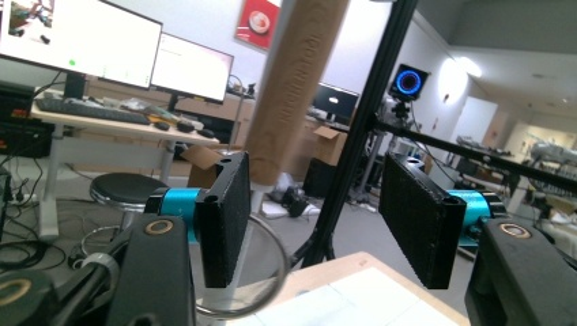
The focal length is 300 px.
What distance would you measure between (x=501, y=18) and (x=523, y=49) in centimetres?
70.3

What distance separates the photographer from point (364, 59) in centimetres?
439.2

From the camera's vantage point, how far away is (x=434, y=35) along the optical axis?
5.40m

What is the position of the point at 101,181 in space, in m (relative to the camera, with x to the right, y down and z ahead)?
(-0.796, 0.078, 1.247)

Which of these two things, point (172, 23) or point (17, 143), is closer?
point (17, 143)

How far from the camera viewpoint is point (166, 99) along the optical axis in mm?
2133

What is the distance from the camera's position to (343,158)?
1.52 meters

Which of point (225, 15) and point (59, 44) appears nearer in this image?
point (59, 44)

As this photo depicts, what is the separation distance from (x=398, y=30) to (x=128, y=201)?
138.8 cm

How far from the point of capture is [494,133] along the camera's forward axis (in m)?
5.46

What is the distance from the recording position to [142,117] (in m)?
1.58

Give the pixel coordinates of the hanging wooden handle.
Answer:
(295,87)

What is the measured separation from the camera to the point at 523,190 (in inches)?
115.14

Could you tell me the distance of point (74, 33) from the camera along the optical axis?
134.7 cm

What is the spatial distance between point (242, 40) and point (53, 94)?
216.4cm

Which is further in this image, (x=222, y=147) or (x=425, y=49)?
(x=425, y=49)

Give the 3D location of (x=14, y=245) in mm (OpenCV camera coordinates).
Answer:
(-1225, 367, 1310)

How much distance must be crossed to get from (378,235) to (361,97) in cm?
189.4
